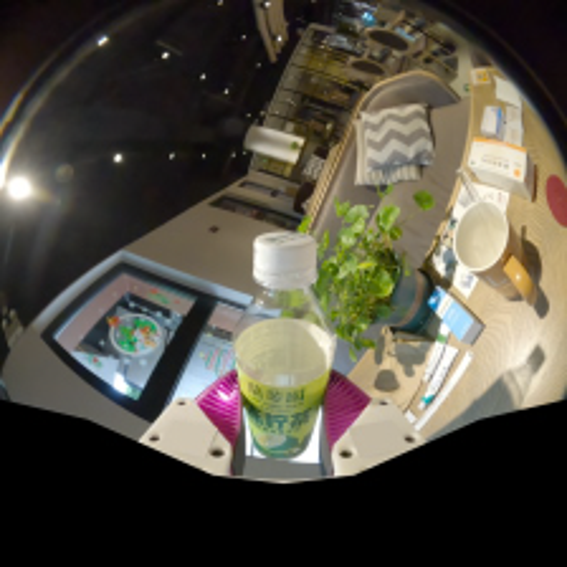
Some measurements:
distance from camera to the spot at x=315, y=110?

Approx. 174.6 inches.

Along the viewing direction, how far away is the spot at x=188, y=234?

Approx. 91.8 inches.

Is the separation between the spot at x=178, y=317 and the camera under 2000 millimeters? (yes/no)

Yes.

